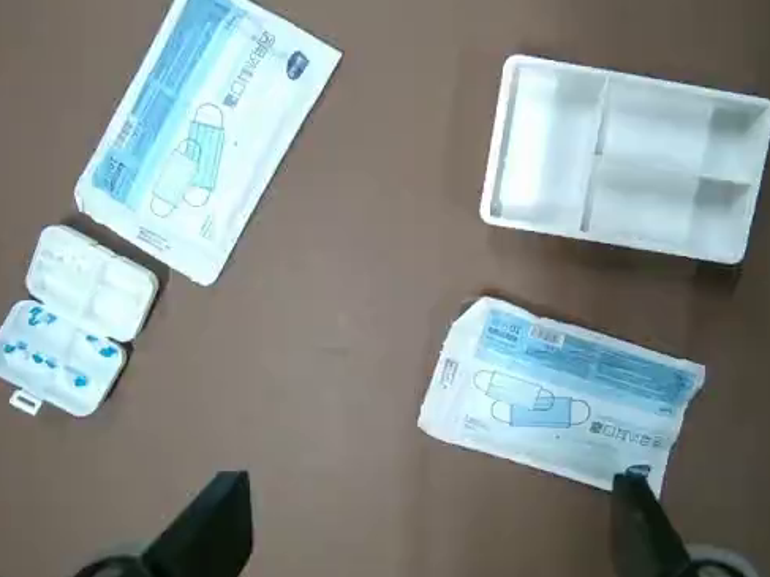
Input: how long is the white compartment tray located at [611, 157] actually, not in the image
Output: 0.236 meters
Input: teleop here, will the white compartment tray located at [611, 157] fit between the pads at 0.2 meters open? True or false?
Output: true
